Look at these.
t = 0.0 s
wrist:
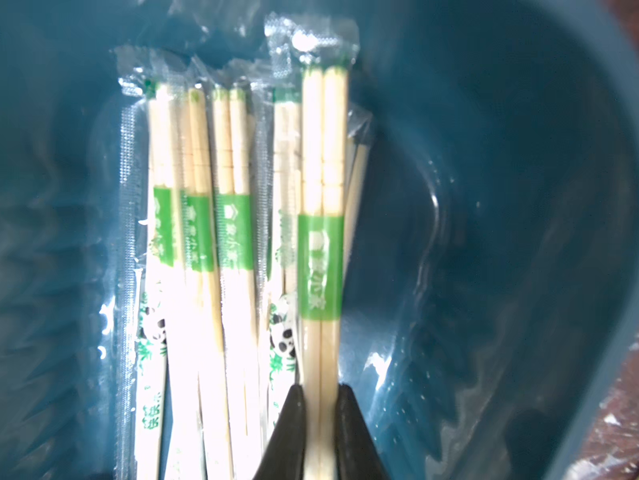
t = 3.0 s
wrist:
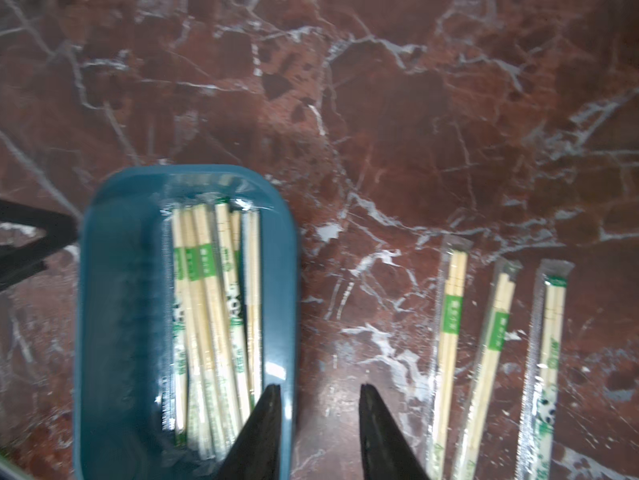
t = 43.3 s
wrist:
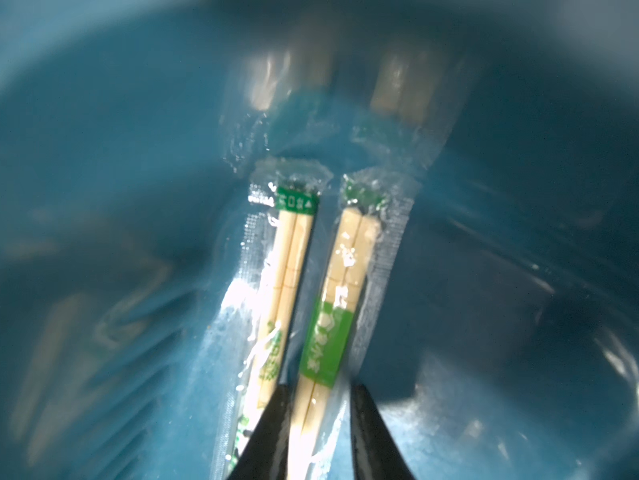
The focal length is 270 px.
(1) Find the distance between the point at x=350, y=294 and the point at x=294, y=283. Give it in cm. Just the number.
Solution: 1.9
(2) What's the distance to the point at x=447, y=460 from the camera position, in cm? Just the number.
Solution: 9.1
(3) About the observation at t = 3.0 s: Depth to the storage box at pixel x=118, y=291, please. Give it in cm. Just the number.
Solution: 22.7
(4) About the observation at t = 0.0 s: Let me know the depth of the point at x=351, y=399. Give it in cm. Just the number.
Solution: 8.4
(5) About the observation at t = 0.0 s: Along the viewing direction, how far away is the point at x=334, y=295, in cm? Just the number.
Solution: 7.6
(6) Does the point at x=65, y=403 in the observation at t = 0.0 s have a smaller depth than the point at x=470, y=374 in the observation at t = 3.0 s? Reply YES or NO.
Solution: YES
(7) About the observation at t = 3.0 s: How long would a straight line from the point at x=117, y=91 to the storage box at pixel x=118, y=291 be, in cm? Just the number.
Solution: 19.0
